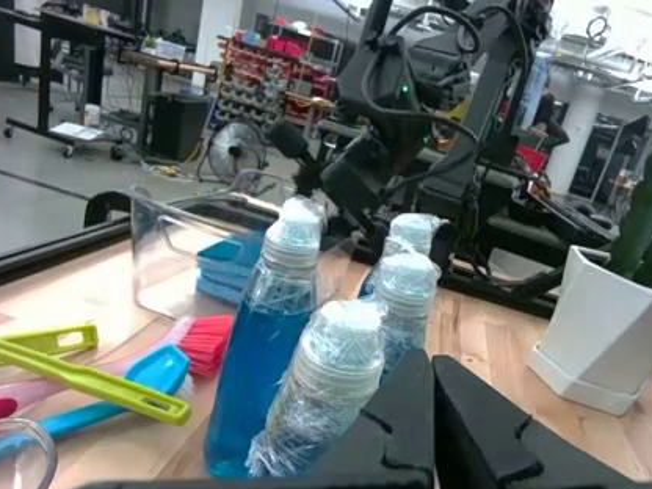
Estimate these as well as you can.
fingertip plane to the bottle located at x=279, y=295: 170 mm
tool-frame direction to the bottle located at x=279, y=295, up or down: down
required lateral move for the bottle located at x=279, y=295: left
